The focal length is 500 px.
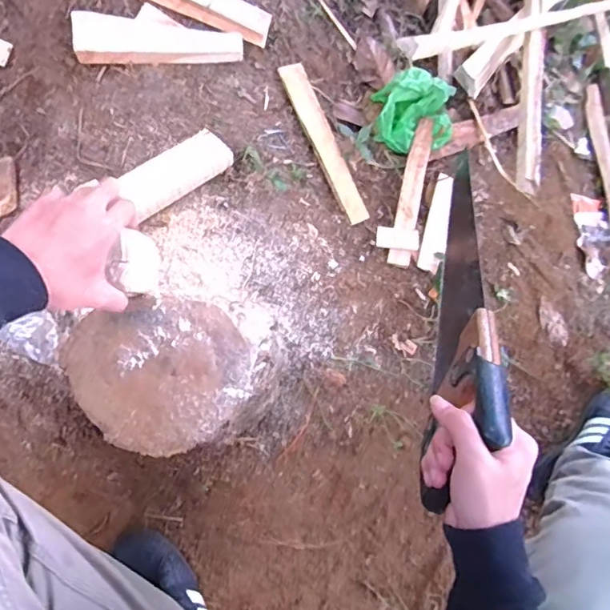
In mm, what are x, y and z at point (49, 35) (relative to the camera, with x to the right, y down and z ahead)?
(-395, -416, 778)

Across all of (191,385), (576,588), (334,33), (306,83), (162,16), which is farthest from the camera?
(334,33)

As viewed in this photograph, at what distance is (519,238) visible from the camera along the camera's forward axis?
3.185 ft

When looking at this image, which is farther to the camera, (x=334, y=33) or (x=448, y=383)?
(x=334, y=33)

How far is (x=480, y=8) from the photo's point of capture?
3.769ft

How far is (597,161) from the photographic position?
1.202 m

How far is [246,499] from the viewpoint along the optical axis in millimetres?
693

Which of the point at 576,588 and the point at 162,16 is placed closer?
the point at 576,588

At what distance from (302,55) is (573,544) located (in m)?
0.819

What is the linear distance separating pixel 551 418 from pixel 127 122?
879mm

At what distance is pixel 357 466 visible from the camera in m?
0.751

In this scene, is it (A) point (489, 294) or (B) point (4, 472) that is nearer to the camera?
(B) point (4, 472)

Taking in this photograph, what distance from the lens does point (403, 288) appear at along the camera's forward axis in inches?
33.94

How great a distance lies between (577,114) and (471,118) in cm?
36.3

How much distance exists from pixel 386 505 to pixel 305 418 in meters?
0.191

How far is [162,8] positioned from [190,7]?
4.6cm

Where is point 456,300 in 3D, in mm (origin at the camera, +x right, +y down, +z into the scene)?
(167, -5, 556)

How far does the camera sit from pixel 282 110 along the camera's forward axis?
2.771 ft

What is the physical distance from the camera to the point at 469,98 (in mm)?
1022

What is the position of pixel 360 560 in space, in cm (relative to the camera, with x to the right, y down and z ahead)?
(8.0, 37.0, 72.8)

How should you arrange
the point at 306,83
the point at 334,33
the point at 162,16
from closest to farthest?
the point at 162,16, the point at 306,83, the point at 334,33

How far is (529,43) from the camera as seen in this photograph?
1.008 meters

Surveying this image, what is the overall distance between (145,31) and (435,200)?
57.7cm
